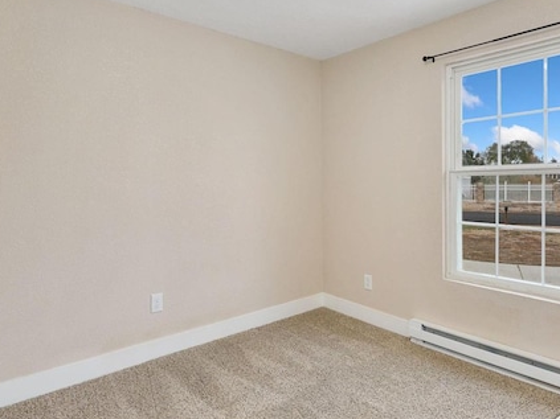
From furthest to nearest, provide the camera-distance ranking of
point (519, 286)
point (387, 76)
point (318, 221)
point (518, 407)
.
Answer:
point (318, 221) > point (387, 76) > point (519, 286) > point (518, 407)

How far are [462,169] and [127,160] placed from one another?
89.8 inches

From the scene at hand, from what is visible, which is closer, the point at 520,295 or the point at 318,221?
the point at 520,295

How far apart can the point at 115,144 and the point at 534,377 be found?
9.57 feet

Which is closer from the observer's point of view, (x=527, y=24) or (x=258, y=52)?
(x=527, y=24)

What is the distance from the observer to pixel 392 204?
311cm

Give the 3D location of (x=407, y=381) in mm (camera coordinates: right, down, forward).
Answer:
(768, 1035, 2365)

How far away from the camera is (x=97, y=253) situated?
245 cm

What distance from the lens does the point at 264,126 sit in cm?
326

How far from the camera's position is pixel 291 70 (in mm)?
3429

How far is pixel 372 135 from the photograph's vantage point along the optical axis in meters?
3.22

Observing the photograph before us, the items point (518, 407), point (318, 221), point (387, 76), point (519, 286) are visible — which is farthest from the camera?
point (318, 221)

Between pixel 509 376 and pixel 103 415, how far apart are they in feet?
7.67

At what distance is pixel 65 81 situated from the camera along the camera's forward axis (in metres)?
2.28

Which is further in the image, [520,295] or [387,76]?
[387,76]

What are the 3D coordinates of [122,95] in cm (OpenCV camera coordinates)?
(-101, -73, 249)

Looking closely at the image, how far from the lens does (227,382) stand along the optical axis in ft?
7.83

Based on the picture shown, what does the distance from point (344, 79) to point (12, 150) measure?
255 cm

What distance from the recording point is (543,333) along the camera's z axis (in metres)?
2.32

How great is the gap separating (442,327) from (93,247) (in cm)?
242

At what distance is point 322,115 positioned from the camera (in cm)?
367

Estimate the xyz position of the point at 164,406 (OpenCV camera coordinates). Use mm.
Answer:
(-618, 1059, 2141)

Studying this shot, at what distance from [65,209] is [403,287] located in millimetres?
2439
